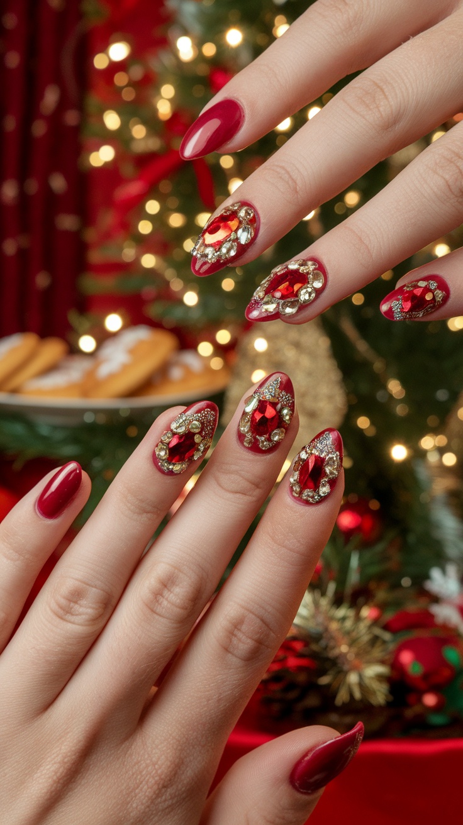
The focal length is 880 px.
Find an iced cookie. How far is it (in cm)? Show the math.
Location: (128, 361)
Opposite edges: (83, 394), (171, 332)
Apparent span = sqrt((171 - 83)^2 + (394 - 332)^2) = 108 px
True span ≈ 6.5 cm
Distance = focal length * true span / apparent span = 880 * 6.5 / 108 = 53.0 cm
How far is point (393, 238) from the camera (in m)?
0.231
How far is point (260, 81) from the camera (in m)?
0.238
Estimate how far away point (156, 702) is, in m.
0.241
